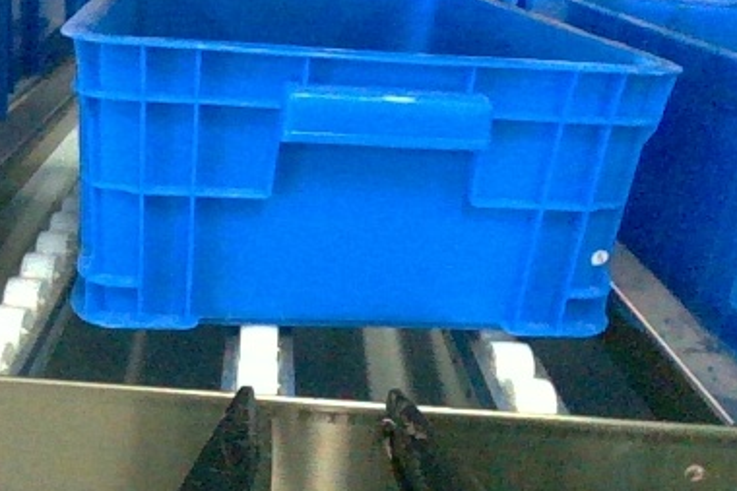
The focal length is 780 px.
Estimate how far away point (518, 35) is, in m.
0.567
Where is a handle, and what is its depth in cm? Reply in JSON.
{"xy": [324, 113], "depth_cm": 37.1}
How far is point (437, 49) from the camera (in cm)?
77.2
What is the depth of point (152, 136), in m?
0.385
